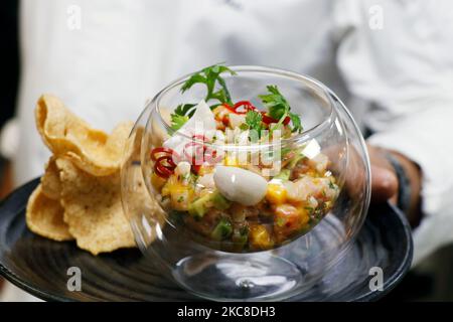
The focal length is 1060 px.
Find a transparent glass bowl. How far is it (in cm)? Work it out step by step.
Position in the image: (224, 256)
Endpoints: (136, 237), (365, 153)
Size in the image = √((365 - 136)² + (237 - 153)²) = 244 px
Physical size ≈ 14.1 cm
Distance from the camera = focal length · physical size / size in the image = 1060 · 14.1 / 244 = 61.3 cm
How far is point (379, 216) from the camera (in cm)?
67.1
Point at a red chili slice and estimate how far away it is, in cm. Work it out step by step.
Position in the image: (241, 105)
Endpoints: (225, 107), (255, 107)
Size in the image = 255 - 225 = 30 px
Physical size ≈ 1.6 cm
Distance from the camera = focal length · physical size / size in the image = 1060 · 1.6 / 30 = 56.5 cm
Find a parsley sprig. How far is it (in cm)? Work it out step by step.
Position in the image: (211, 93)
Endpoints: (171, 125), (228, 67)
Size in the image = √((228 - 171)² + (125 - 67)²) = 81 px
Physical size ≈ 4.5 cm
Distance from the camera = focal length · physical size / size in the image = 1060 · 4.5 / 81 = 58.9 cm
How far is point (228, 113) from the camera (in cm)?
57.7
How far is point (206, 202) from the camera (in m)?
0.55
